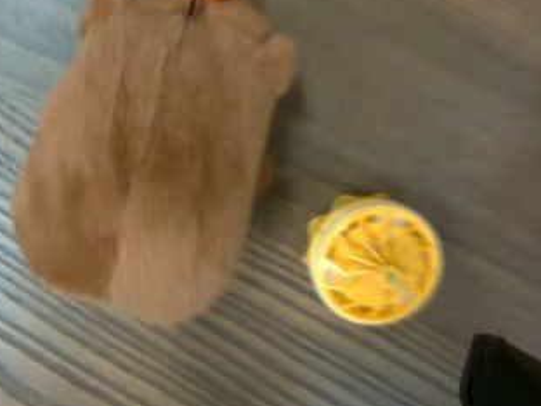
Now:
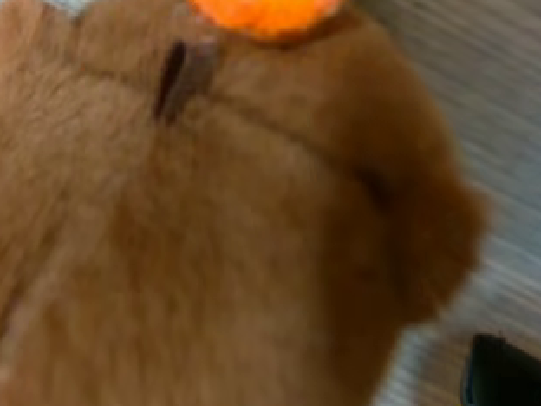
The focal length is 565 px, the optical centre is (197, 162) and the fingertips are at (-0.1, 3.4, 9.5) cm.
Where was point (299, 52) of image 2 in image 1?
[226, 2]
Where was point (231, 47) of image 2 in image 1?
out of view
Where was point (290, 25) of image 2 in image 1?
out of view
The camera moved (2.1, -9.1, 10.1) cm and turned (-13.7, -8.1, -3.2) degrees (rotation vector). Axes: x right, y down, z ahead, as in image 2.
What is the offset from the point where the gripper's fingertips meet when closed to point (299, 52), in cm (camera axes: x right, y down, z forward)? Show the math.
Match in image 1: (226, 2)
Lens distortion: small
With the camera's turn undone = (226, 2) rotated by (13.7, 8.1, 3.2) degrees = (329, -158)
Shift in y = -158 - 52 = -210 px
Pixels from centre = -158 - 162 = -320 px
Depth = (focal length * move down - pixels from centre * move ahead) / shift = (565 * (-9.1) - (-320) * 10.1) / (-210) = (-5141.5 - (-3232)) / (-210) = -1909.5 / (-210) = 9.1 cm
Right of the camera = (x - centre x) * depth / focal length = (299 - 197) * 9.1 / 565 = 1.6 cm
Down from the camera = (y - centre y) * depth / focal length = (52 - 162) * 9.1 / 565 = -1.8 cm
Offset = (right, down, depth) - fingertips = (1.6, -1.8, 9.1) - (-0.1, 3.4, 9.5) = (1.7, -5.2, -0.4) cm
Between the fingers? no
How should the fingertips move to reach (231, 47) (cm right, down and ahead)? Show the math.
Match in image 1: out of view, so can't triangulate
Depth by eye ~ 8.9 cm
Right of the camera = (x - centre x) * depth / focal length = (231 - 197) * 8.9 / 565 = 0.5 cm
Down from the camera = (y - centre y) * depth / focal length = (47 - 162) * 8.9 / 565 = -1.8 cm
Offset = (right, down, depth) - fingertips = (0.5, -1.8, 8.9) - (-0.1, 3.4, 9.5) = (0.6, -5.2, -0.6) cm
Between the fingers? no
